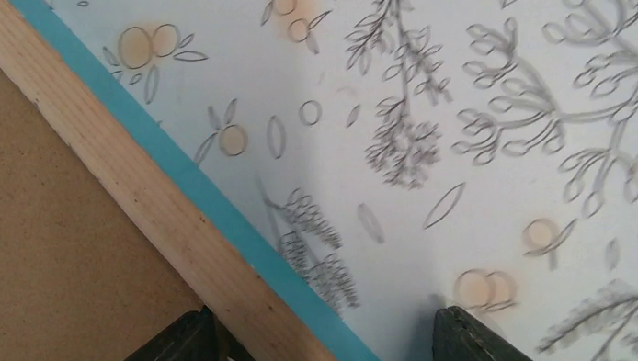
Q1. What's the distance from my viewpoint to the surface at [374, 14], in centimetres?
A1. about 10.5 cm

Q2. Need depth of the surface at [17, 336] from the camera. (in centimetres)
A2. about 11.4 cm

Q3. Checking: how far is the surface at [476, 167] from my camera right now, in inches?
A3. about 3.9 in

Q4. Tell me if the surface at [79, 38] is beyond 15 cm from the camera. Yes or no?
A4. no

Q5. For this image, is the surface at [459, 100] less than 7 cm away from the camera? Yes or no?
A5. no

